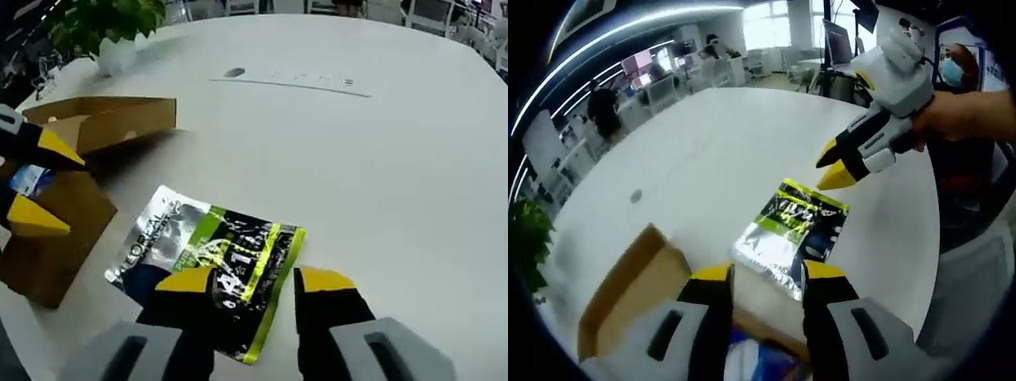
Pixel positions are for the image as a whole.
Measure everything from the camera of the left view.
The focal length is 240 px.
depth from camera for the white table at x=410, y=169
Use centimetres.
22 centimetres
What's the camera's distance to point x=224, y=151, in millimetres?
276 millimetres
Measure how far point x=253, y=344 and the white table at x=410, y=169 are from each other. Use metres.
0.23 metres
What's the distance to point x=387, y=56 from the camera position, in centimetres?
40 centimetres
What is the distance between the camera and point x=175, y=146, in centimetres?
30 centimetres
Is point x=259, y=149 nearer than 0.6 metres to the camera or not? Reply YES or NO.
YES
